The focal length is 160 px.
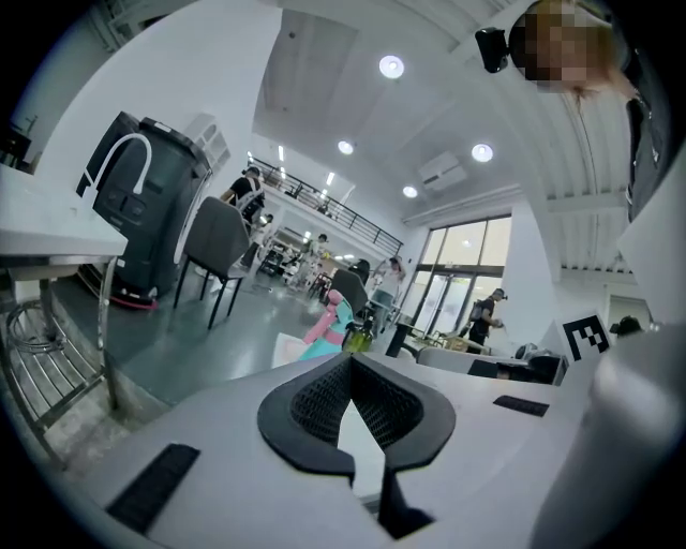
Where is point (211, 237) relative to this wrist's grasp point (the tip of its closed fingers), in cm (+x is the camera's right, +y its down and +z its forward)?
(-79.8, -26.1, 66.9)

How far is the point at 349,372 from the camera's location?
98 millimetres

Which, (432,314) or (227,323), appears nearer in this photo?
(227,323)

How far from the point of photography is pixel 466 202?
154.80 inches

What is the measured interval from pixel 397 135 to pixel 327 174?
269.6cm

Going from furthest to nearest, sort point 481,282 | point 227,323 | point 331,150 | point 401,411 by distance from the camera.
point 331,150, point 481,282, point 227,323, point 401,411

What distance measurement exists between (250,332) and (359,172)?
228.39 inches

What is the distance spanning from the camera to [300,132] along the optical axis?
13.408ft

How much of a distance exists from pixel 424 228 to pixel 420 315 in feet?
11.455

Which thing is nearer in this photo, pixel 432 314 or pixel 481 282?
pixel 481 282

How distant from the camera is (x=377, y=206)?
595.1cm

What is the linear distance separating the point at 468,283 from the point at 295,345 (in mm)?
4922

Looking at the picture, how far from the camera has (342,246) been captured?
573.7cm

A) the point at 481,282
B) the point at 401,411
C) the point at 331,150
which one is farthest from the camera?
the point at 331,150

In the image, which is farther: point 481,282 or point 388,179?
point 388,179

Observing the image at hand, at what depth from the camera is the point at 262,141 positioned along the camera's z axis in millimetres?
4231

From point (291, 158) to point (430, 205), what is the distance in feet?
17.027

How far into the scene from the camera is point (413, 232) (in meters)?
6.238

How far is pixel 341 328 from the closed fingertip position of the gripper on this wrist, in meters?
0.117

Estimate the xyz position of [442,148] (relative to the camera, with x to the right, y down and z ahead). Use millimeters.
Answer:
(2490, -3241, 3230)

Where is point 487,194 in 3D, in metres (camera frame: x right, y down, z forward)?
(3.763, -2.095, 3.264)

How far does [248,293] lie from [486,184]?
6.073m

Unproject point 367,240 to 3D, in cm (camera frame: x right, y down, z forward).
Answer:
(76.8, -119.2, 590.3)

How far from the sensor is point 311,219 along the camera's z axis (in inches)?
205.78

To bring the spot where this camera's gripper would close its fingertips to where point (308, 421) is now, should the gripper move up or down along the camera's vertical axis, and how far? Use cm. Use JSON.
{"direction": "down", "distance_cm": 2.0}

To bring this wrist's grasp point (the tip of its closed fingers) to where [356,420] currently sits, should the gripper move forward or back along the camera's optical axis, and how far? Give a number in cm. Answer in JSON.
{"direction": "forward", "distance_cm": 10.6}

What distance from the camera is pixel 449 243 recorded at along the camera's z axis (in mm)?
4915
